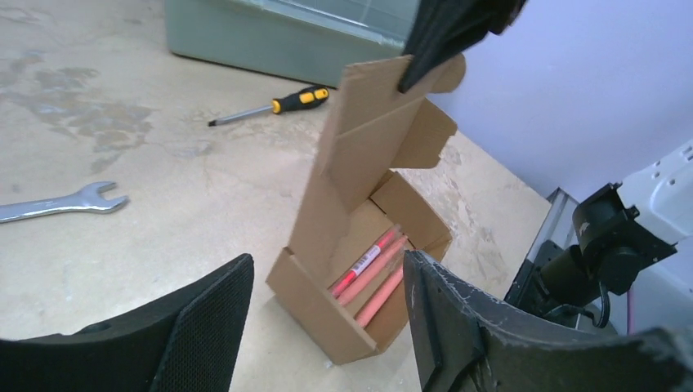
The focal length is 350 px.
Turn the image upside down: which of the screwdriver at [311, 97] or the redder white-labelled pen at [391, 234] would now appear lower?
the screwdriver
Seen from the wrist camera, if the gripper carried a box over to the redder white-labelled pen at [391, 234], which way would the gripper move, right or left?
right
